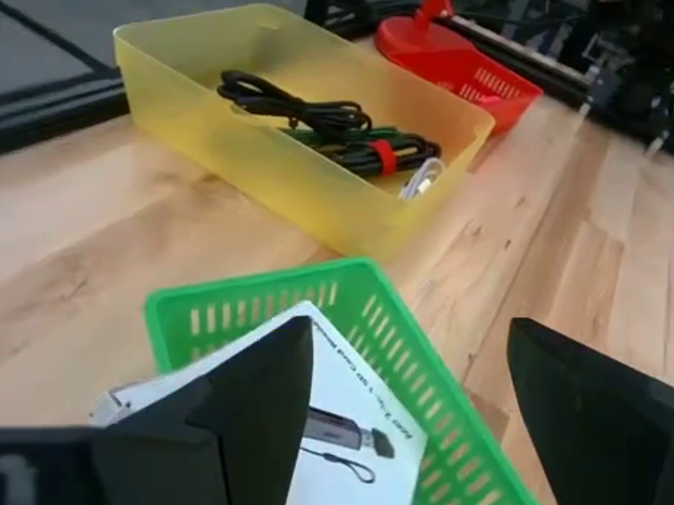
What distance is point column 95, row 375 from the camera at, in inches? The camera is 9.3 in from point column 95, row 375.
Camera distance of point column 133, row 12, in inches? Approximately 103.4 in.
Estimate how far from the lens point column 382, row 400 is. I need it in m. It's roughly 0.207 m from the lens.
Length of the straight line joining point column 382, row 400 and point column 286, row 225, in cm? Straight line: 17.0 cm.
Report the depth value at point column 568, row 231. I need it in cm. I'd say 42.9 cm.
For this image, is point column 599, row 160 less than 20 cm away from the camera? No
